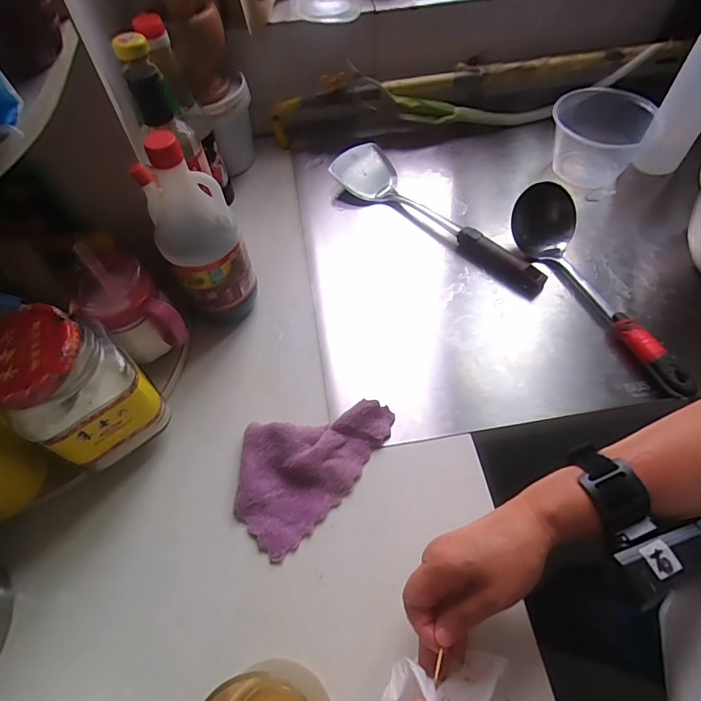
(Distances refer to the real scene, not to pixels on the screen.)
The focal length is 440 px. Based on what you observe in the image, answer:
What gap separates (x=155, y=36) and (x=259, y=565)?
0.563 m

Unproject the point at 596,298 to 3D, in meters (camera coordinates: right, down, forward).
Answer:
(0.302, -0.064, 0.537)

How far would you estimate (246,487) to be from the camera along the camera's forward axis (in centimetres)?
41.9

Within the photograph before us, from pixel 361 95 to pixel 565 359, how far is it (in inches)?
19.67

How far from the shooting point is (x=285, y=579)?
15.19 inches

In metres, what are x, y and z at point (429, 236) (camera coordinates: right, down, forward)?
(0.112, -0.161, 0.619)

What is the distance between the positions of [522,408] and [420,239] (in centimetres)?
28.3

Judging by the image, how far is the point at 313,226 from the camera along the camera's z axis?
639 mm

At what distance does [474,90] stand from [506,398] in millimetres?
536

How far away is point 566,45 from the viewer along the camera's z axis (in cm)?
70.3

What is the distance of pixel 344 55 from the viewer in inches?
25.75

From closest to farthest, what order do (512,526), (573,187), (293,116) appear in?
(512,526)
(573,187)
(293,116)

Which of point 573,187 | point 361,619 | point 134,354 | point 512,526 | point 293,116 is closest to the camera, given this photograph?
point 512,526

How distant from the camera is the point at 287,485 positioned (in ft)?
1.394

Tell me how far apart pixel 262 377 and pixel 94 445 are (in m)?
0.183

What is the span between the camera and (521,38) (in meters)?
0.685

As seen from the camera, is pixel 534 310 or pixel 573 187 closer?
pixel 534 310

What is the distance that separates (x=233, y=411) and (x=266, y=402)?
3.8 centimetres

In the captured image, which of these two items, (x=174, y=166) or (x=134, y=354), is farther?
(x=134, y=354)

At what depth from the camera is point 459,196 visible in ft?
2.113

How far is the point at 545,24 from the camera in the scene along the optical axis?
67.0 centimetres

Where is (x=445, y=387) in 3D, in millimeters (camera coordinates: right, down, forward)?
(105, 41, 482)

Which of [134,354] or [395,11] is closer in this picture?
[134,354]
